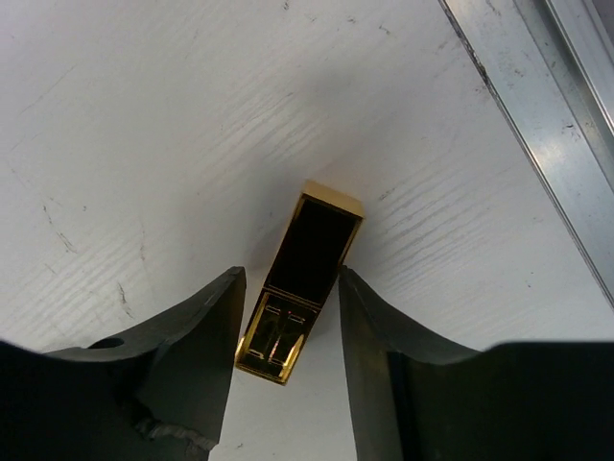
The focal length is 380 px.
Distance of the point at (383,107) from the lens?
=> Around 13.2 centimetres.
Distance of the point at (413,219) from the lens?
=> Around 14.4 centimetres.
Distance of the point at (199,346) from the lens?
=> Around 9.2 centimetres.
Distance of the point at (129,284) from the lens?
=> Around 15.9 centimetres.
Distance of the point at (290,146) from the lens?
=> Around 13.8 centimetres.
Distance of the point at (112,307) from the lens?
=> Around 16.3 centimetres.
